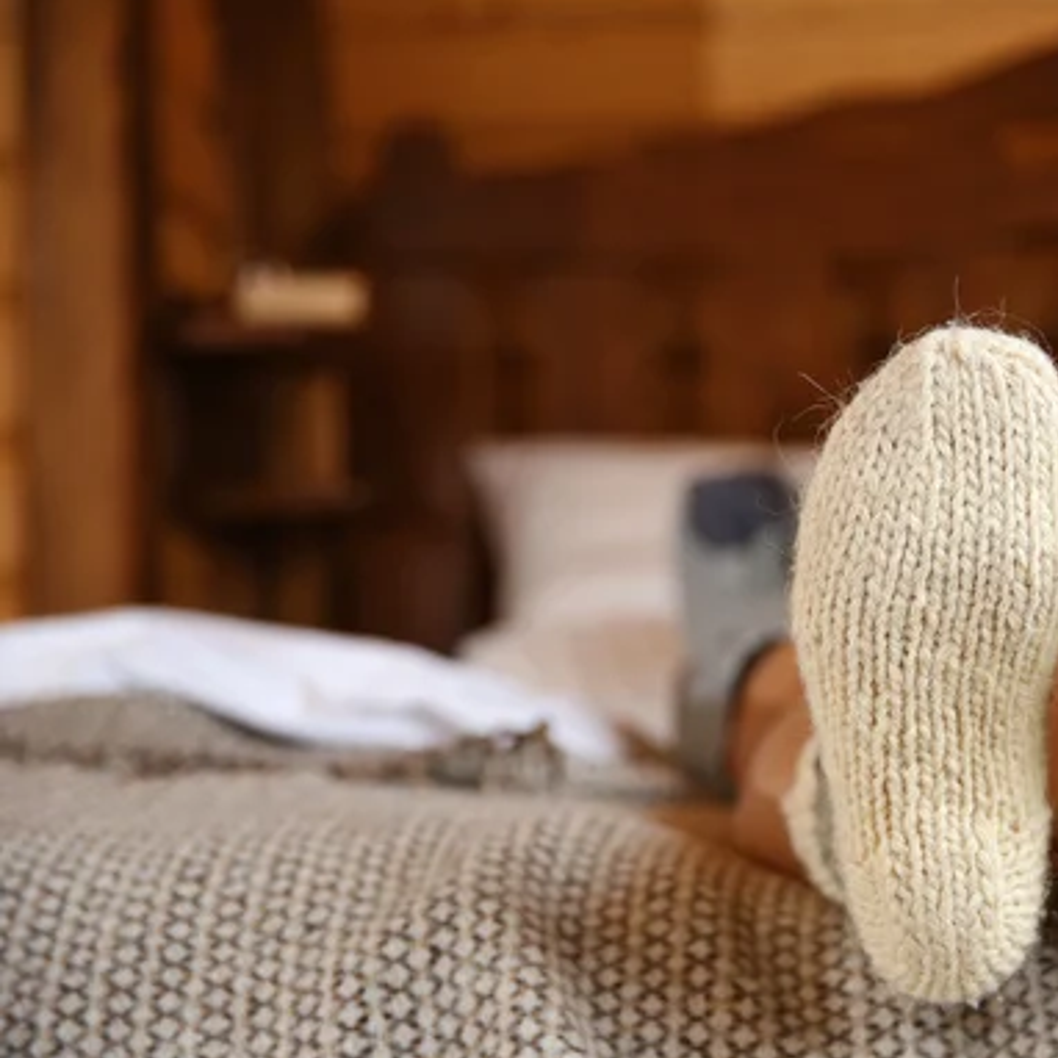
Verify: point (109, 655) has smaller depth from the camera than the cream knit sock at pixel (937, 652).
no
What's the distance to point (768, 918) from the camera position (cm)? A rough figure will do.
The camera is 99 cm from point (768, 918).
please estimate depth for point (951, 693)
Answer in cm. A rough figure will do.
93 cm.
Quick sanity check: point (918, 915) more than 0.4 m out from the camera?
yes
